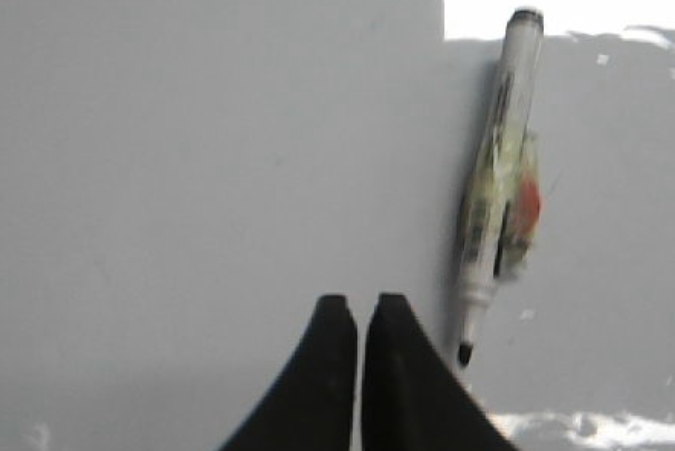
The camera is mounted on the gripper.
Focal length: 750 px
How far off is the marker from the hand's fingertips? approx 17.1 cm
